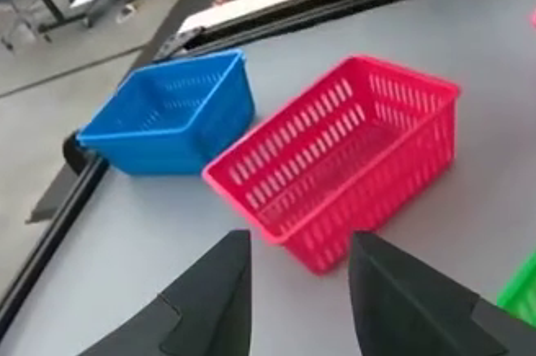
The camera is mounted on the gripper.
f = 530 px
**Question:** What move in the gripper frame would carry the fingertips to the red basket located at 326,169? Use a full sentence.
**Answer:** The TCP reaches the red basket located at 326,169 after a tool-frame translation of 1.7 inches right, 3.5 inches down and 11.1 inches forward.

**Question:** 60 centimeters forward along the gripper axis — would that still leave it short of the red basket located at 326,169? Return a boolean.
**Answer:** false

